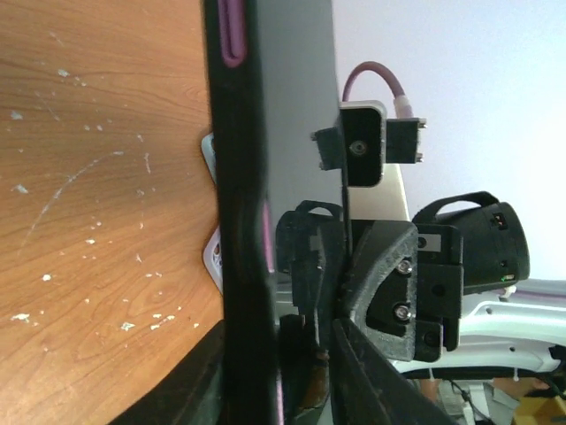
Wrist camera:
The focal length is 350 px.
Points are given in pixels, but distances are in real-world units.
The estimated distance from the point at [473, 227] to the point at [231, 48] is 224 millimetres.
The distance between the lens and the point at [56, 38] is 248 millimetres.
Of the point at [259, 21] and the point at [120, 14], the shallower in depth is the point at [259, 21].
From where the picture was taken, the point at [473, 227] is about 233 millimetres away.
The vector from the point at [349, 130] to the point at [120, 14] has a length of 272 millimetres.
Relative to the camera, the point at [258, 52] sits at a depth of 64 millimetres.
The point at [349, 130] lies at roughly 177 millimetres from the camera.
